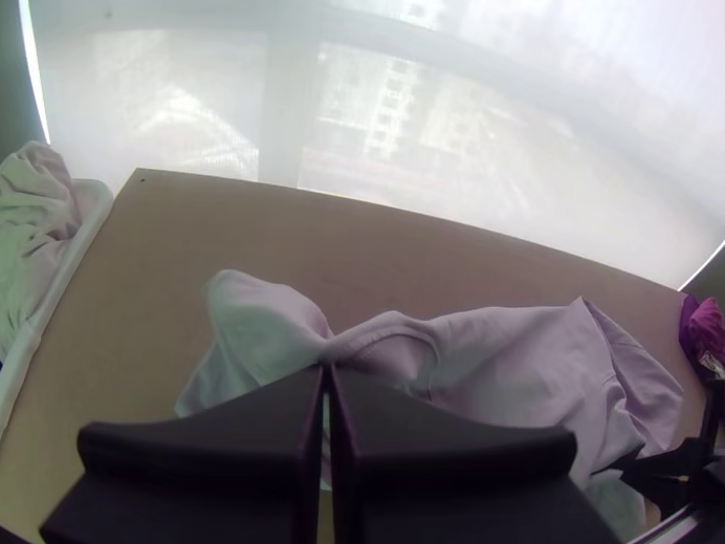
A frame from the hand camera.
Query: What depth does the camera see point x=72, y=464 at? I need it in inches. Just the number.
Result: 7.6
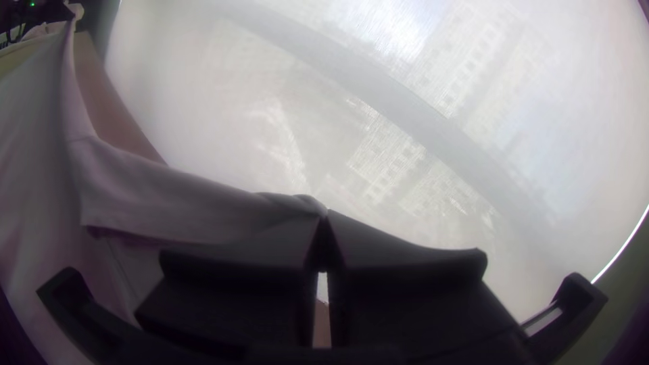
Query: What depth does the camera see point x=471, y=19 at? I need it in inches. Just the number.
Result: 10.6
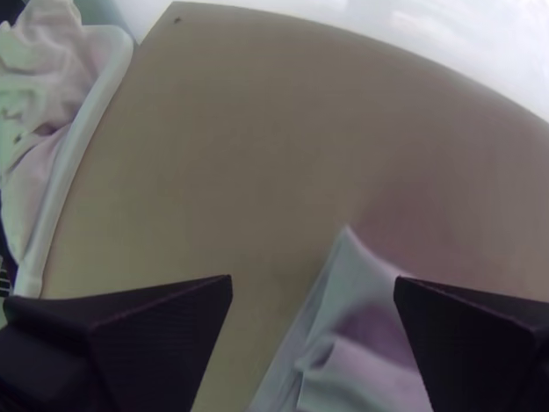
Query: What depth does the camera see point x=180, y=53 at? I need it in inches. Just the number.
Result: 8.7
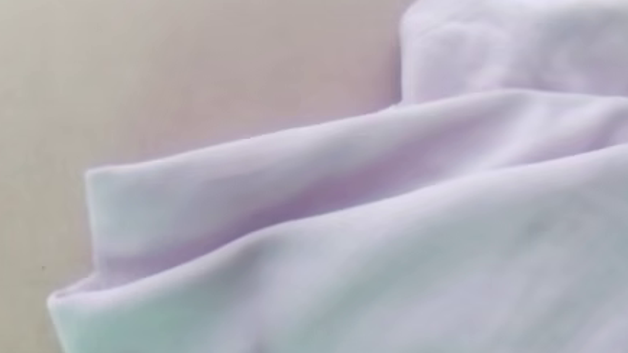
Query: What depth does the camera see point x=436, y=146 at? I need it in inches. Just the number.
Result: 5.2
